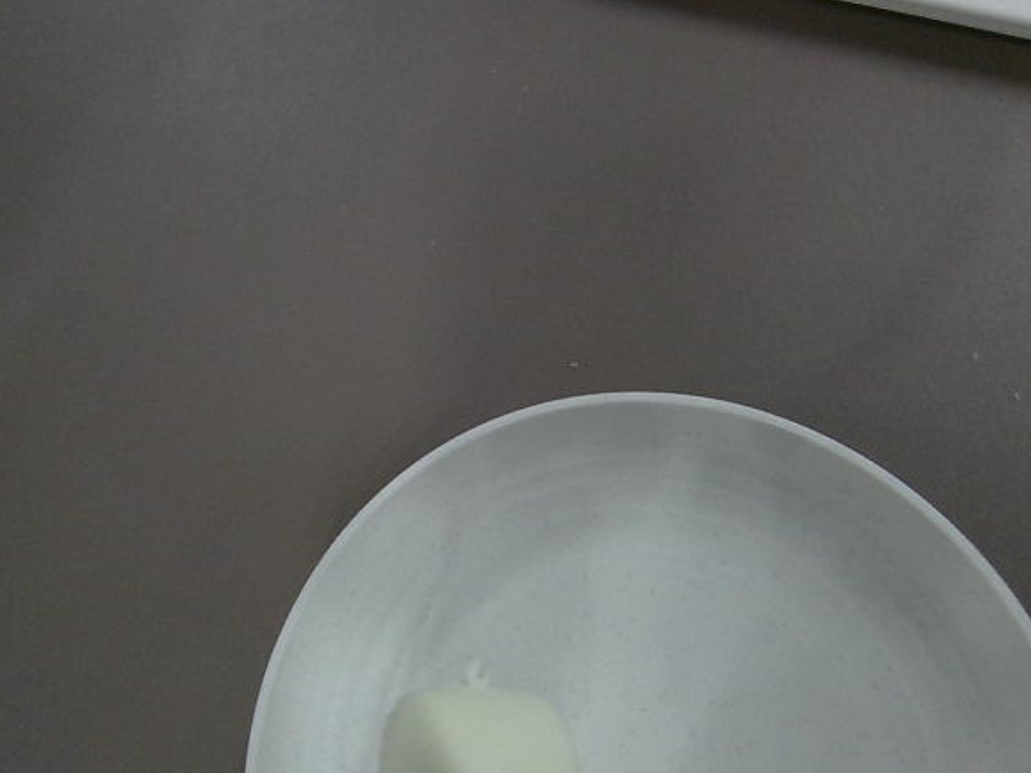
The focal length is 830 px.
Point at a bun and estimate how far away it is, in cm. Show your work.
Pixel: (479, 770)
Edge pixels: (381, 759), (576, 759)
Size in the image = 576 - 381 = 195 px
Real size ≈ 5.5 cm
Depth = focal length * real size / size in the image = 830 * 5.5 / 195 = 23.4 cm
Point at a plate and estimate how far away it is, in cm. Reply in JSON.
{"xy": [721, 574], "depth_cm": 22.5}
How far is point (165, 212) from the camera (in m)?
0.32
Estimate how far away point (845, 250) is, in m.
0.24
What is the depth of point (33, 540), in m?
0.29
